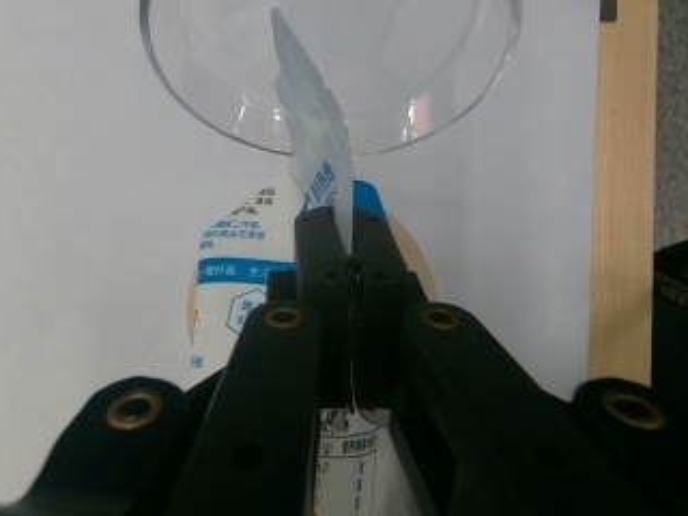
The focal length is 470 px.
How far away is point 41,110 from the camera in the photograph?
24.2cm

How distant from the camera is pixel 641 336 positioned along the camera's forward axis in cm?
27.2

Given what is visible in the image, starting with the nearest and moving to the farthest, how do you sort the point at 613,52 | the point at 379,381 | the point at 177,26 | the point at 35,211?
1. the point at 379,381
2. the point at 35,211
3. the point at 177,26
4. the point at 613,52

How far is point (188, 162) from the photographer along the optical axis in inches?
9.65

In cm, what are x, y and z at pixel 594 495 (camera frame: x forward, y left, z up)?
(5.0, -2.5, -2.4)

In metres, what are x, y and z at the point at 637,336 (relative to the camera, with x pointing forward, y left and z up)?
(0.271, -0.162, -0.044)

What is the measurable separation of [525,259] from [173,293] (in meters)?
0.186

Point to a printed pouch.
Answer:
(323, 162)

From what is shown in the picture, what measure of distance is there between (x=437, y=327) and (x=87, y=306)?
8.33 inches

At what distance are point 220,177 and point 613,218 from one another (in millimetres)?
224

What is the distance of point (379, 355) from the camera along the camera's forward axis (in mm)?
89

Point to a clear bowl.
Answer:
(203, 102)

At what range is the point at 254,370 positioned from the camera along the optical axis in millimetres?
66

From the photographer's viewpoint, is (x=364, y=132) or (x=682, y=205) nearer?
(x=364, y=132)

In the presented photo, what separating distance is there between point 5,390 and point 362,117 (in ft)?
0.766

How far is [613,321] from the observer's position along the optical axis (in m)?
0.270

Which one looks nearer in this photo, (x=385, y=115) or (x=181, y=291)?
(x=181, y=291)

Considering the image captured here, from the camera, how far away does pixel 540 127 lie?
0.268 meters

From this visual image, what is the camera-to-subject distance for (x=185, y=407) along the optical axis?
0.201 feet
